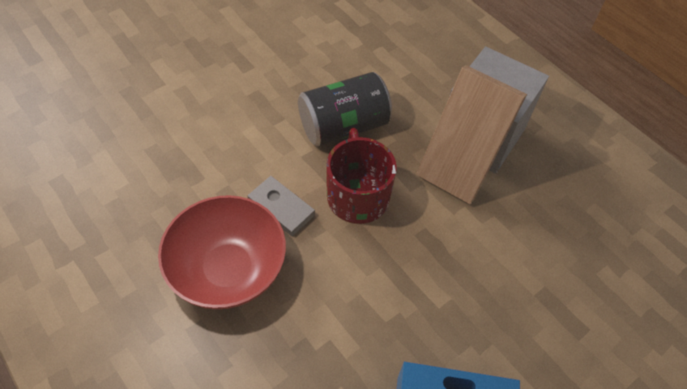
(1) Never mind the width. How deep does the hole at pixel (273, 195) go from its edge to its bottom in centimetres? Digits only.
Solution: 0.7
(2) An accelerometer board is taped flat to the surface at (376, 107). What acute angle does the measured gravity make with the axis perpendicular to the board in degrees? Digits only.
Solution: 54
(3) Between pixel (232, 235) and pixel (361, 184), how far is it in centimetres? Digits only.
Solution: 17.8
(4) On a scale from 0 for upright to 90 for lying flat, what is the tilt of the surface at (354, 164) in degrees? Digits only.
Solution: 2
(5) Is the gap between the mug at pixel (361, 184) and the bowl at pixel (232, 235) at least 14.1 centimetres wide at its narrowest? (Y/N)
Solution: N
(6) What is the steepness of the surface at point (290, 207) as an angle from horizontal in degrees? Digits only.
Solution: 0
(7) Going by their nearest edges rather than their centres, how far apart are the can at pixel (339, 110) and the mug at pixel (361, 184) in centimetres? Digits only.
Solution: 0.6
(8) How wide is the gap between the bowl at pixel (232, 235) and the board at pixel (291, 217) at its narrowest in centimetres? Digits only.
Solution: 2.2
